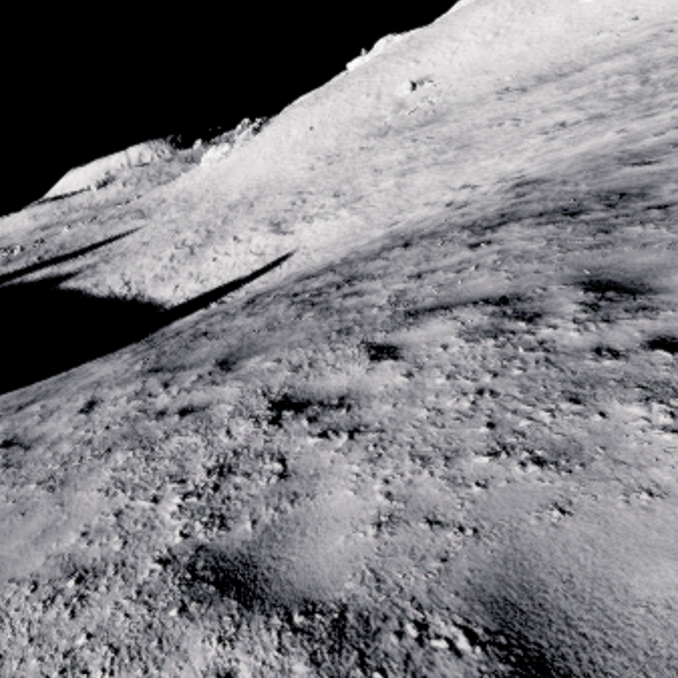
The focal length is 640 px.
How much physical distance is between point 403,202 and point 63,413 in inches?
1115

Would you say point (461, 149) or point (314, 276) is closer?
point (314, 276)

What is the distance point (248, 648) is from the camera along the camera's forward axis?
9.67 feet

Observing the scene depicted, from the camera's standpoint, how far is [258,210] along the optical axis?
179 ft

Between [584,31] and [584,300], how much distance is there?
61780 millimetres

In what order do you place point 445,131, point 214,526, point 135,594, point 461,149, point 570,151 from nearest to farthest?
point 135,594
point 214,526
point 570,151
point 461,149
point 445,131

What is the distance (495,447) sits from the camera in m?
3.94

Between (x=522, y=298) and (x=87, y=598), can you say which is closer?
(x=87, y=598)

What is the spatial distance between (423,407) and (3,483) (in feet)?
13.9

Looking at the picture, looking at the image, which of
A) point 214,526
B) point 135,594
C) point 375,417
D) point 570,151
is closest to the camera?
point 135,594

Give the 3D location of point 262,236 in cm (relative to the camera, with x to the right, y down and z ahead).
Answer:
(-574, -760, 4612)

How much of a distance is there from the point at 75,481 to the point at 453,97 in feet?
205

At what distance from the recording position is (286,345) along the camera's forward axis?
7.60 m

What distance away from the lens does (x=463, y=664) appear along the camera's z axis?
2.60m

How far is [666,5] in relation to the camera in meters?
52.4

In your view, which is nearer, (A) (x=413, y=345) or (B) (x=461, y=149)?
(A) (x=413, y=345)

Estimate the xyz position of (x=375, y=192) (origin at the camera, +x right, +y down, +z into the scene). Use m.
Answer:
(2.11, -9.55, 41.29)

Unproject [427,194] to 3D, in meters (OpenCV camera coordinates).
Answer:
(4.19, -7.34, 32.49)

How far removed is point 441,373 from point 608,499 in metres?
2.01

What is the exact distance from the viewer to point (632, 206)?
8.50 meters

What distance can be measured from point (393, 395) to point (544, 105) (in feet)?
130

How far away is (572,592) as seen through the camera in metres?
2.79

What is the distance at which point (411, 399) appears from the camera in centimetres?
487
